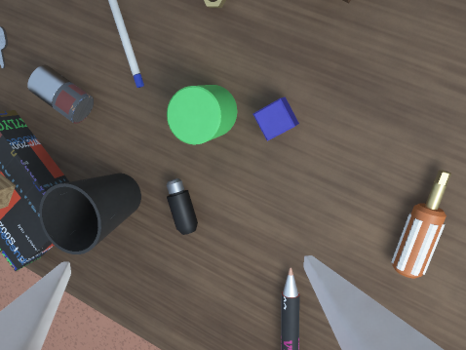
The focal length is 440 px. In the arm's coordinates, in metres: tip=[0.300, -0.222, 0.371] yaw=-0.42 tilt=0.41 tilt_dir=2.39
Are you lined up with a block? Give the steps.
Block: at (276, 118)
Where the gripper would land: (298, 147)
Error right in the image ≈ -0.016 m
Error up in the image ≈ 0.029 m
Image right, in the arm's axes = (cos(yaw), sin(yaw)) = (cos(-0.42), sin(-0.42)) = (0.913, -0.408)
Image up, in the arm's axes = (-sin(yaw), cos(yaw)) = (0.408, 0.913)
Move = error right × image right + error up × image up = -0.016 × (0.913, -0.408) + 0.029 × (0.408, 0.913) = (-0.003, 0.033) m
Target = tip + move = (0.300, -0.222) + (-0.003, 0.033) = (0.297, -0.189) m
Length of the move = √((-0.003)² + 0.033²) = 0.033 m
Lined up (within 0.02 m)? 0.033 ≥ 0.02, so no
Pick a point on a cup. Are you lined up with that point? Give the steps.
Cup: at (78, 214)
Where the gripper would land: (298, 147)
Error right in the image ≈ -0.208 m
Error up in the image ≈ -0.067 m
Image right, in the arm's axes = (cos(yaw), sin(yaw)) = (cos(-0.42), sin(-0.42)) = (0.913, -0.408)
Image up, in the arm's axes = (-sin(yaw), cos(yaw)) = (0.408, 0.913)
Move = error right × image right + error up × image up = -0.208 × (0.913, -0.408) + (-0.067) × (0.408, 0.913) = (-0.217, 0.024) m
Target = tip + move = (0.300, -0.222) + (-0.217, 0.024) = (0.083, -0.198) m
Length of the move = √((-0.217)² + 0.024²) = 0.218 m
Lined up (within 0.02 m)? 0.218 ≥ 0.02, so no
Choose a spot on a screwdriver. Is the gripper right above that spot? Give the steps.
Screwdriver: at (421, 232)
Where the gripper would land: (298, 147)
Error right in the image ≈ 0.101 m
Error up in the image ≈ -0.060 m
Image right, in the arm's axes = (cos(yaw), sin(yaw)) = (cos(-0.42), sin(-0.42)) = (0.913, -0.408)
Image up, in the arm's axes = (-sin(yaw), cos(yaw)) = (0.408, 0.913)
Move = error right × image right + error up × image up = 0.101 × (0.913, -0.408) + (-0.060) × (0.408, 0.913) = (0.068, -0.096) m
Target = tip + move = (0.300, -0.222) + (0.068, -0.096) = (0.368, -0.318) m
Length of the move = √(0.068² + (-0.096)²) = 0.118 m
Lined up (within 0.02 m)? 0.118 ≥ 0.02, so no
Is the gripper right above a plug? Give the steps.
Plug: at (181, 207)
Where the gripper would land: (298, 147)
Error right in the image ≈ -0.106 m
Error up in the image ≈ -0.058 m
Image right, in the arm's axes = (cos(yaw), sin(yaw)) = (cos(-0.42), sin(-0.42)) = (0.913, -0.408)
Image up, in the arm's axes = (-sin(yaw), cos(yaw)) = (0.408, 0.913)
Move = error right × image right + error up × image up = -0.106 × (0.913, -0.408) + (-0.058) × (0.408, 0.913) = (-0.120, -0.010) m
Target = tip + move = (0.300, -0.222) + (-0.120, -0.010) = (0.180, -0.232) m
Length of the move = √((-0.120)² + (-0.010)²) = 0.120 m
Lined up (within 0.02 m)? 0.120 ≥ 0.02, so no
